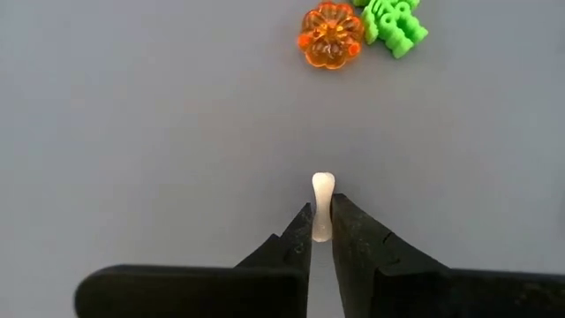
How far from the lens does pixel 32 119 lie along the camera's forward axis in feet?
0.356

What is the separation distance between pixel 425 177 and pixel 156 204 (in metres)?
0.098

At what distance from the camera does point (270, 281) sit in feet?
0.117

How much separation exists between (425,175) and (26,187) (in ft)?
0.493

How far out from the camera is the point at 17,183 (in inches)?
4.32

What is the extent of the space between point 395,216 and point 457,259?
26 mm

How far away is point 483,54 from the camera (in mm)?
98

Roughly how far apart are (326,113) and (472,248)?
0.070 metres

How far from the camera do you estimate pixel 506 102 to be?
0.098m

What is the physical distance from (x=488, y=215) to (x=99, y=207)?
0.142 meters

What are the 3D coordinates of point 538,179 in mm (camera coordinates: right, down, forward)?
(88, 6, 98)

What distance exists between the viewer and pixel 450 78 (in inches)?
3.87

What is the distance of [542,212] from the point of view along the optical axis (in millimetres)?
98

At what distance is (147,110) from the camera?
106mm

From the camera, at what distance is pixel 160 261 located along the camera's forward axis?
4.21 inches

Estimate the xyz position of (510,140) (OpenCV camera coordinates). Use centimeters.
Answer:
(7.8, -0.8, 9.8)

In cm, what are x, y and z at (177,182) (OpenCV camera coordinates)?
(-4.0, 0.8, 10.6)

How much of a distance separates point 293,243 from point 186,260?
56mm
